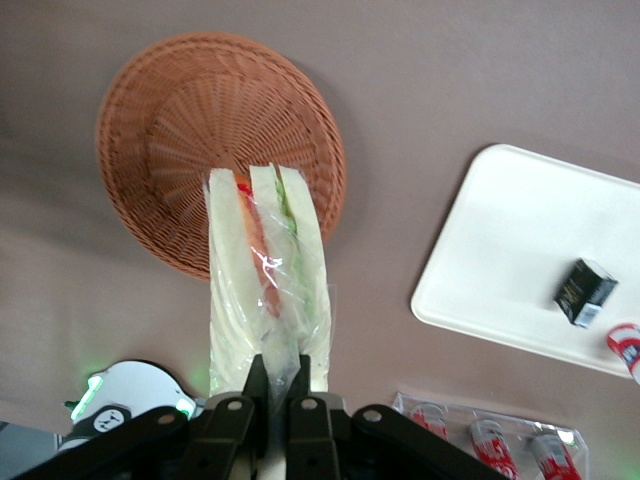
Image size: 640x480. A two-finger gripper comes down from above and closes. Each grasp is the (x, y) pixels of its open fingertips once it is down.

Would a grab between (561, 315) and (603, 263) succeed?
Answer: Yes

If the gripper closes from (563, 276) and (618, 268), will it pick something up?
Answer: Yes

